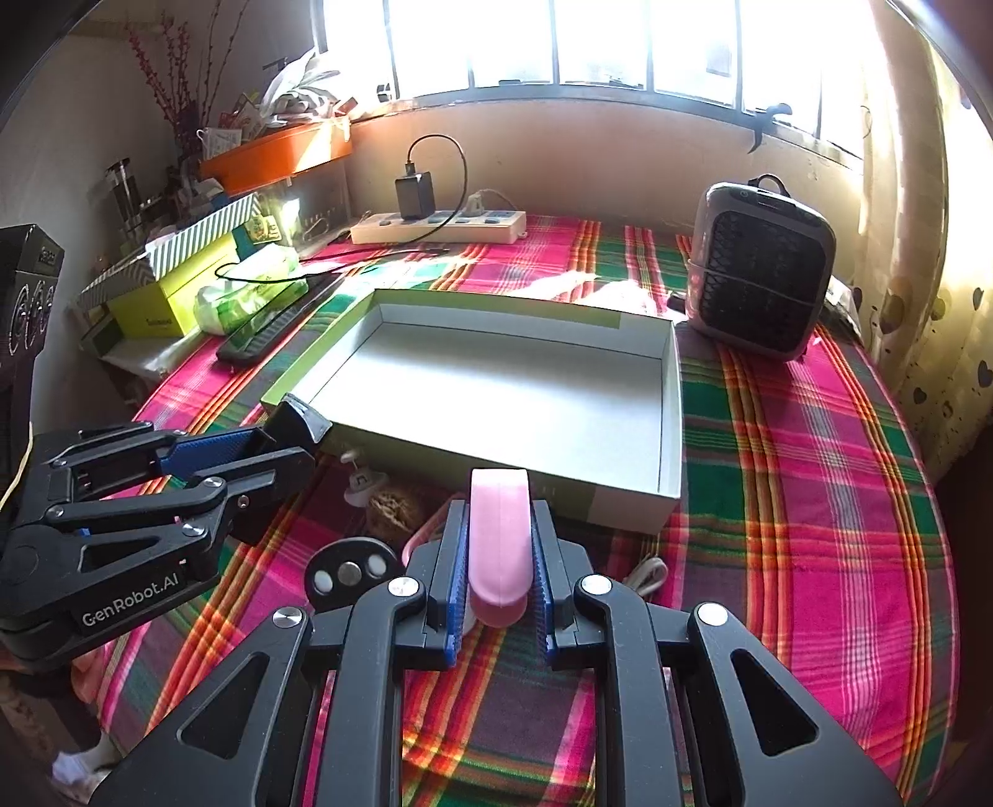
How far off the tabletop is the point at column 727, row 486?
0.0 centimetres

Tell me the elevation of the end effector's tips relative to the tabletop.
5.2 centimetres

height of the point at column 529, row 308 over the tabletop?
2.9 centimetres

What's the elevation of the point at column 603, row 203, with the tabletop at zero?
2.2 centimetres

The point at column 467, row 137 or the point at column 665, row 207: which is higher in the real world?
the point at column 467, row 137

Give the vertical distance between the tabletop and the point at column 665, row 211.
2.5 centimetres

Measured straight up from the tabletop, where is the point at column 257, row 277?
4.1 centimetres

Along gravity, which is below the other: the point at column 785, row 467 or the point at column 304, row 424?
the point at column 785, row 467

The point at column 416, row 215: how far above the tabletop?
3.1 centimetres

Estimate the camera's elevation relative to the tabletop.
17.1 centimetres

